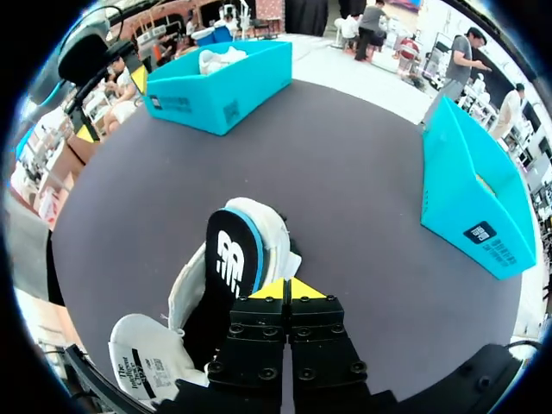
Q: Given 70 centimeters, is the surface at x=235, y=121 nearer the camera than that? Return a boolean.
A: true
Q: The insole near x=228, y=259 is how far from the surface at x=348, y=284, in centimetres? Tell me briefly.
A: Roughly 15.8 centimeters in a straight line.
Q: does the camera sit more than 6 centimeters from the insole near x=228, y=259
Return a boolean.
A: true
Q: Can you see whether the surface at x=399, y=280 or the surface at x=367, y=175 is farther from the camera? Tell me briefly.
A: The surface at x=367, y=175 is deeper.
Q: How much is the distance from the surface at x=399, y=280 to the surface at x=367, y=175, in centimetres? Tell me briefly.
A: About 18.2 centimeters.
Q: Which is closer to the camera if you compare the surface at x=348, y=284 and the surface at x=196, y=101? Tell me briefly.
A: The surface at x=348, y=284, I think.
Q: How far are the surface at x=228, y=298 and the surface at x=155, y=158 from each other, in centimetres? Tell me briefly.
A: ~35.8 centimeters
